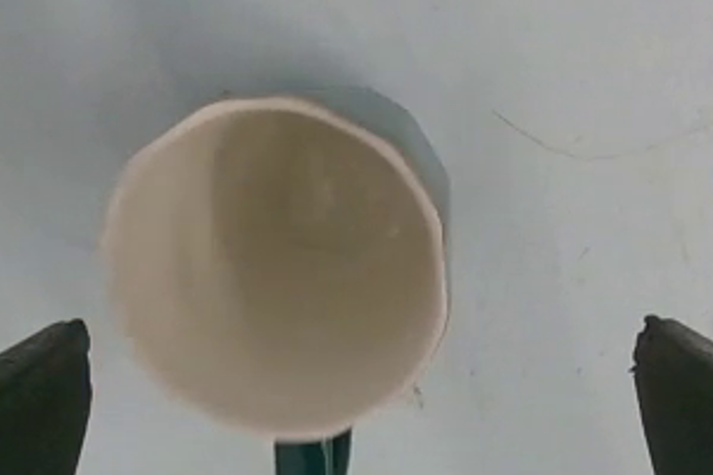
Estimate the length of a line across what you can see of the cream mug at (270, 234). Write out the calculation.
Real span ≈ 8.0 cm
Edge pixels: (170, 129), (413, 384)
Span in the image = sqrt((413 - 170)^2 + (384 - 129)^2) = 352 px
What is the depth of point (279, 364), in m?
0.229
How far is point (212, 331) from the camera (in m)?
0.229
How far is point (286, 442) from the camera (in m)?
0.236
